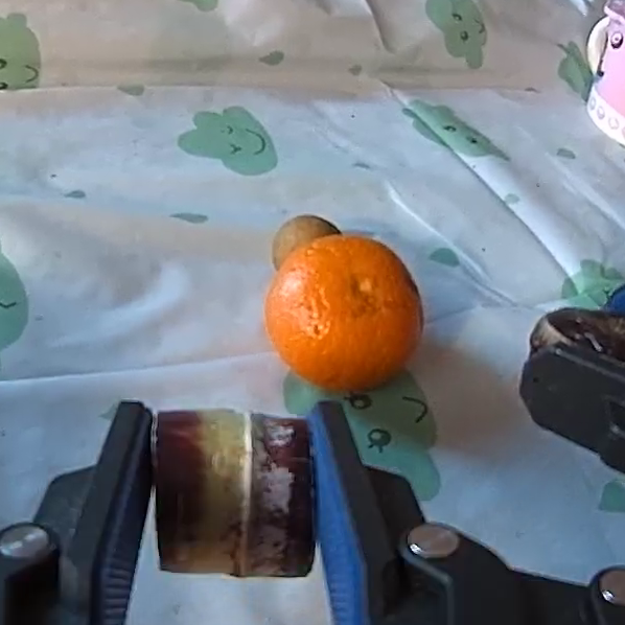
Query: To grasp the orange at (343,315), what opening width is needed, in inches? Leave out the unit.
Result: 1.8
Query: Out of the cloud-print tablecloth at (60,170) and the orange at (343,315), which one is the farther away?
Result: cloud-print tablecloth
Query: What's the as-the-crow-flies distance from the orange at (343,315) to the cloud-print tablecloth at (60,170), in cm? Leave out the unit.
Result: 14.8
